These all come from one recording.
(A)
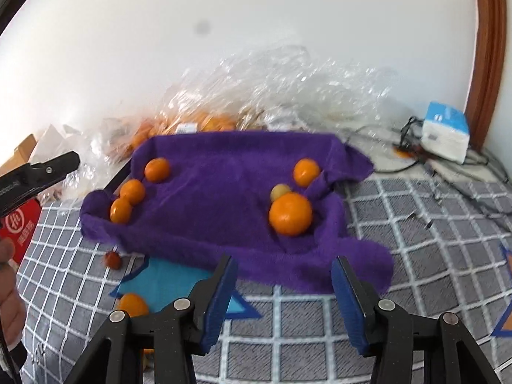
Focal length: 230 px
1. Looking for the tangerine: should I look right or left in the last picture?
left
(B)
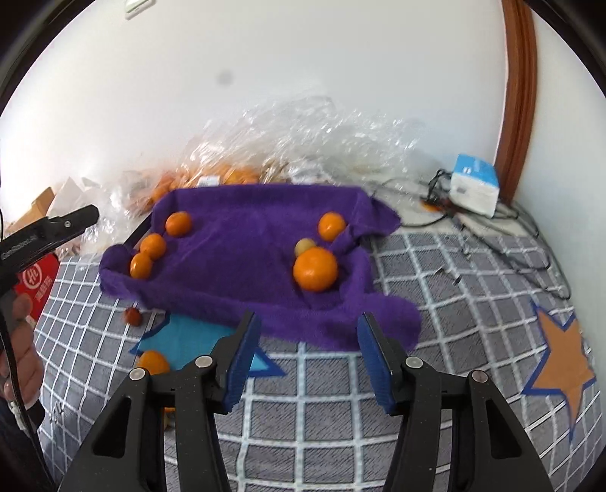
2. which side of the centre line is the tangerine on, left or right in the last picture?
left
